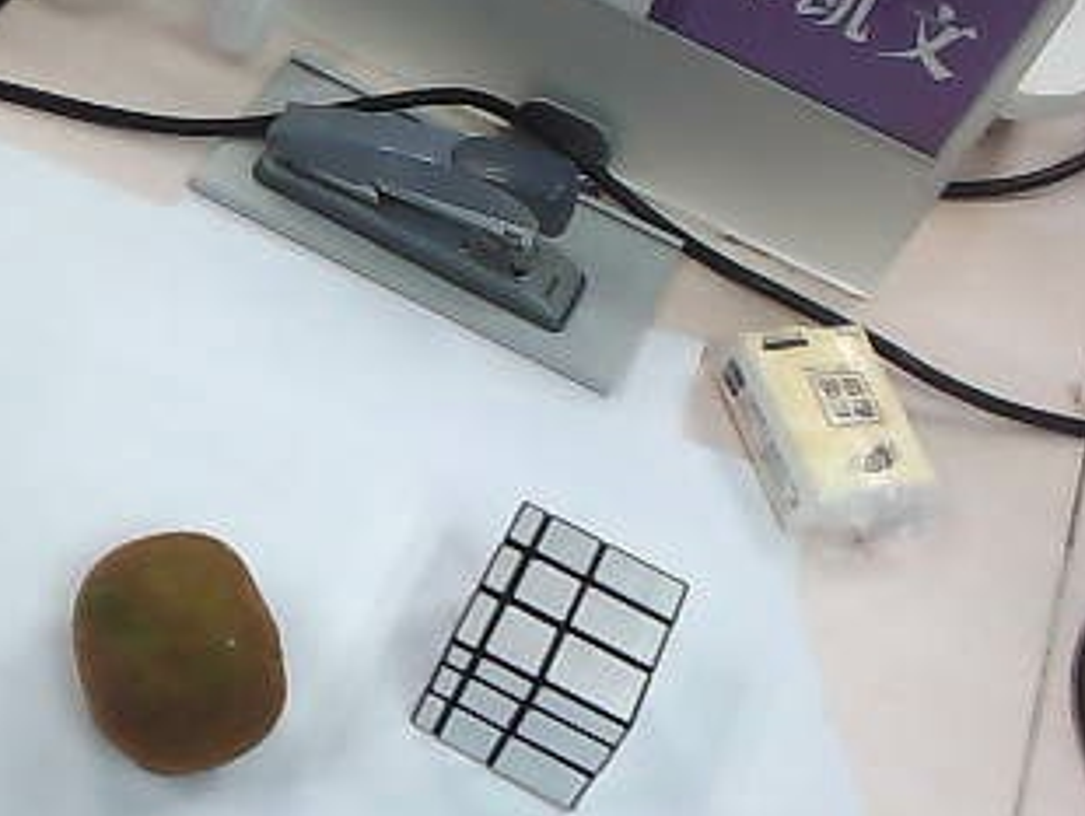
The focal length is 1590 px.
Estimate the distance from the camera to the stapler near <470, 204>. 591 millimetres
How long do you think the stapler near <470, 204> is? 112 millimetres
Check whether the width of the stapler near <470, 204> is under 40 millimetres. no
